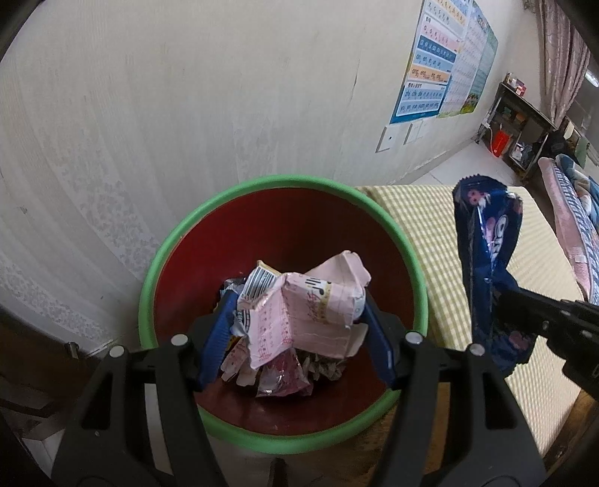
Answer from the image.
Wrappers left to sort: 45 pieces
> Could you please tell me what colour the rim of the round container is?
The rim of the round container is green.
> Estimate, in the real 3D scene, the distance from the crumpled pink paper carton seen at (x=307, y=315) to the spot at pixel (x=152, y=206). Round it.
32 centimetres
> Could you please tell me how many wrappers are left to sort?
There are 45 pieces left to sort.
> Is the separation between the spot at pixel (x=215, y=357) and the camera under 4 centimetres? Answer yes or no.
no
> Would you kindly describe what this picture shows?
Black gripper arms reach over a round container holding crumpled wrappers and paper, with a shiny packet held at the right and a room with wall charts behind.
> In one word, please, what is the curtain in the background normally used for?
Shading
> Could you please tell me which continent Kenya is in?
Kenya is in Africa.
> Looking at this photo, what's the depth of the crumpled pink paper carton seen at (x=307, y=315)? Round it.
11 centimetres
